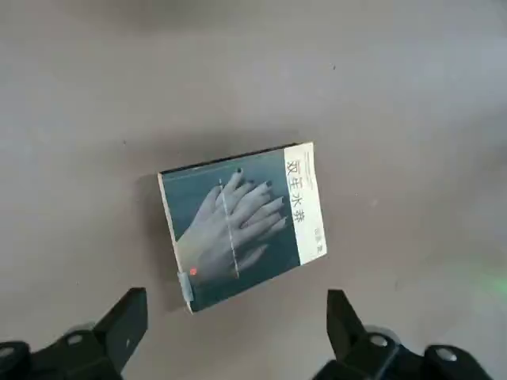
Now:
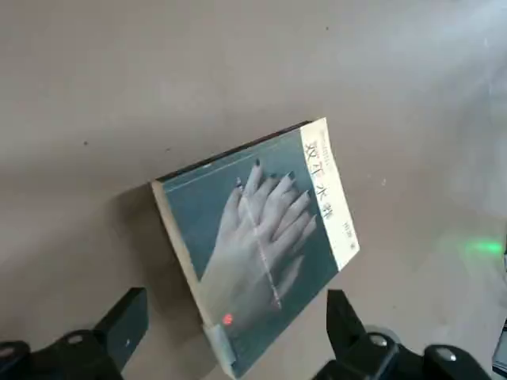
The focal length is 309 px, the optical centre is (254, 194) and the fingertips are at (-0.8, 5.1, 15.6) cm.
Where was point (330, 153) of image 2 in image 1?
[312, 172]
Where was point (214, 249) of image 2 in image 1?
[191, 224]
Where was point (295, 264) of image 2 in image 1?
[259, 248]
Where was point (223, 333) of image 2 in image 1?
[187, 279]
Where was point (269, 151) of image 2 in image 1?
[251, 163]
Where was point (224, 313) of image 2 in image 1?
[191, 267]
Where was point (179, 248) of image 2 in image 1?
[169, 219]
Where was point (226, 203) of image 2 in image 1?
[206, 195]
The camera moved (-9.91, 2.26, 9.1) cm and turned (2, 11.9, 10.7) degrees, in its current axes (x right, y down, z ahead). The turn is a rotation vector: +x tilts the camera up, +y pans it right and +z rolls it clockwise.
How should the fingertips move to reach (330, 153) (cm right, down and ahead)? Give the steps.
Same point in image 1: (312, 172)
Lens distortion: small
With the camera's turn undone = (312, 172) rotated by (-2, -11.9, -10.7) degrees = (243, 179)
Disparity in x = 243 - 330 = -87 px
Pixels from centre = 243 - 254 = -11 px
Depth = (focal length * move right - pixels from centre * move ahead) / disparity = (309 * (-9.91) - (-11) * 9.1) / (-87) = (-3062.19 - (-100.1)) / (-87) = -2962.09 / (-87) = 34.0 cm
Right of the camera = (x - centre x) * depth / focal length = (330 - 254) * 34.0 / 309 = 8.4 cm
Down from the camera = (y - centre y) * depth / focal length = (153 - 194) * 34.0 / 309 = -4.5 cm
Offset = (right, down, depth) - fingertips = (8.4, -4.5, 34.0) - (-0.8, 5.1, 15.6) = (9.2, -9.6, 18.4) cm
Would closing now pinch that exact spot? no
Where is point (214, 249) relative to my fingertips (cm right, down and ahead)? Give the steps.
Same point in image 1: (191, 224)
Lens distortion: small
With the camera's turn undone = (191, 224) rotated by (-2, -11.9, -10.7) degrees = (128, 255)
Disparity in x = 128 - 214 = -86 px
Pixels from centre = 128 - 254 = -126 px
Depth = (focal length * move right - pixels from centre * move ahead) / disparity = (309 * (-9.91) - (-126) * 9.1) / (-86) = (-3062.19 - (-1146.6)) / (-86) = -1915.59 / (-86) = 22.3 cm
Right of the camera = (x - centre x) * depth / focal length = (214 - 254) * 22.3 / 309 = -2.9 cm
Down from the camera = (y - centre y) * depth / focal length = (249 - 194) * 22.3 / 309 = 4.0 cm
Offset = (right, down, depth) - fingertips = (-2.9, 4.0, 22.3) - (-0.8, 5.1, 15.6) = (-2.1, -1.1, 6.7) cm
Would closing now pinch that exact spot? no
